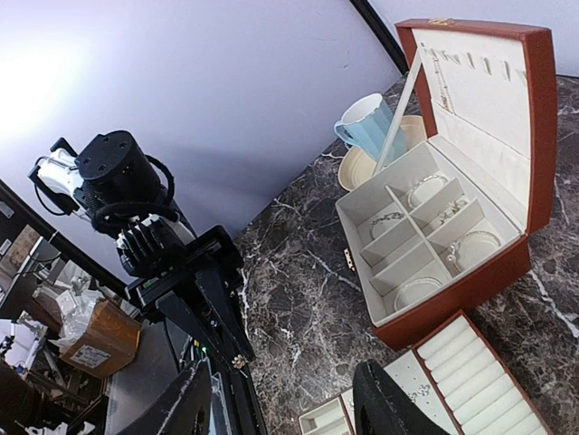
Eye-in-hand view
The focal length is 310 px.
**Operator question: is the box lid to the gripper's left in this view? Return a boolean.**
false

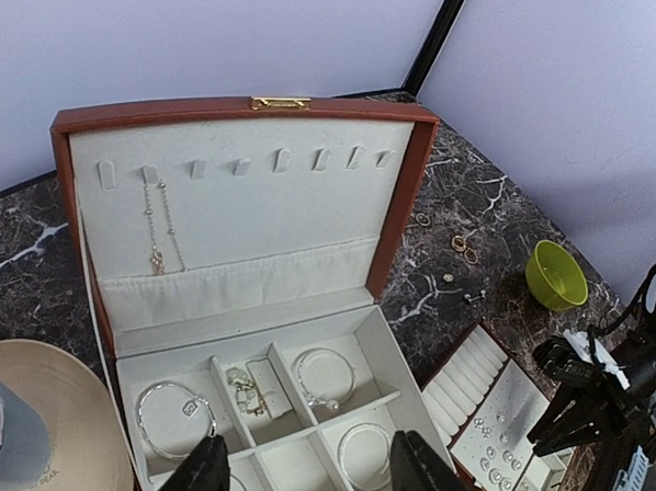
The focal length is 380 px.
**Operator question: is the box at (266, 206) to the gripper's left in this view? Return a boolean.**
true

